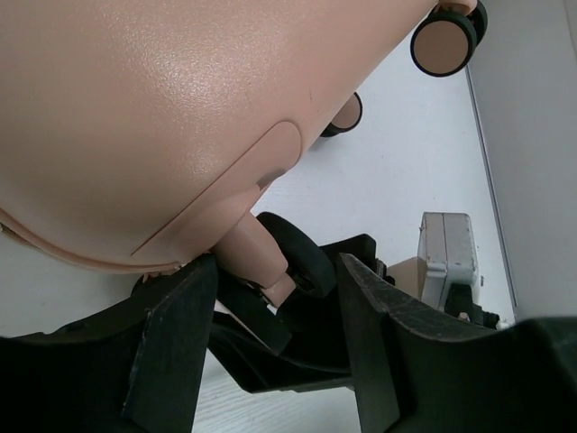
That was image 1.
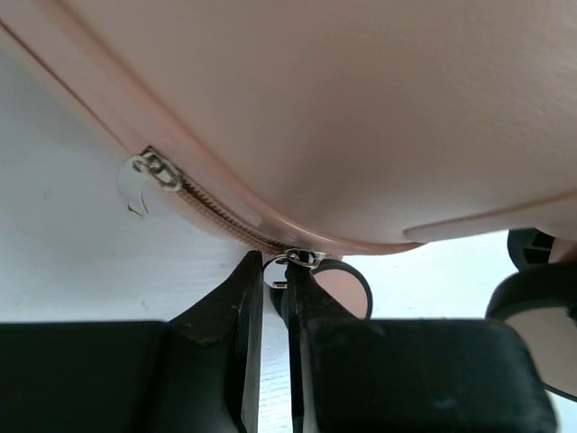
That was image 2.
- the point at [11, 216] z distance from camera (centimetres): 18.3
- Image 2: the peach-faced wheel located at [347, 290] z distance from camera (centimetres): 20.8
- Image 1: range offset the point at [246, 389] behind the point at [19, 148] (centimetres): 11.8
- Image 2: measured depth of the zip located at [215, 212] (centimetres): 11.5
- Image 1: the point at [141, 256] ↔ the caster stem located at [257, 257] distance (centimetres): 4.6
